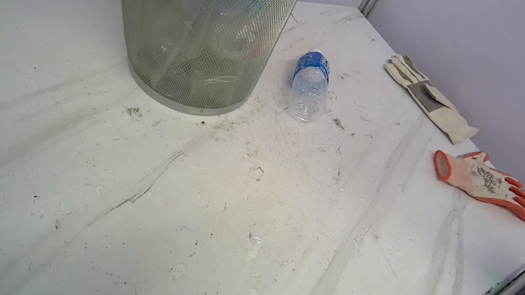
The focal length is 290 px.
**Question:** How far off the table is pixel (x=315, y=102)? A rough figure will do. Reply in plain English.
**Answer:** It's 0.04 meters up.

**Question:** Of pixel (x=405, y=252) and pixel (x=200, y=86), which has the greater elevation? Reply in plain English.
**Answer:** It's pixel (x=200, y=86).

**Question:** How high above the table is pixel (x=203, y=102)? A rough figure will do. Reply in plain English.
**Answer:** It's 0.03 meters up.

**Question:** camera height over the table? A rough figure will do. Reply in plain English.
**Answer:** The camera is at 0.33 meters.

